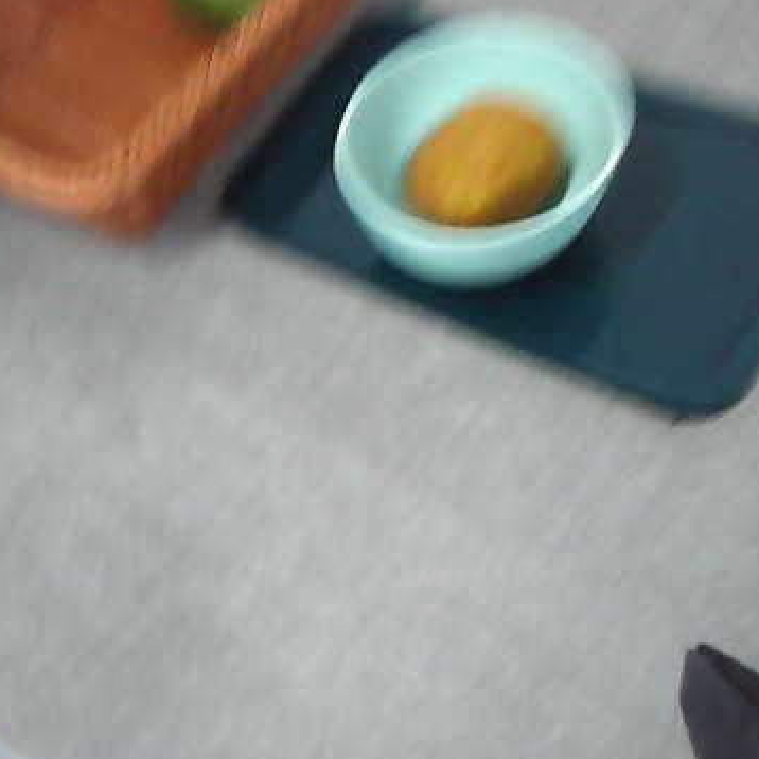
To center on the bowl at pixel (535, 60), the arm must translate right.
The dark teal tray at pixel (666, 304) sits 33.5 centimetres from the gripper's fingertips.
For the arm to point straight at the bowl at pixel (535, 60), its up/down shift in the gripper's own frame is 7.9 centimetres up.
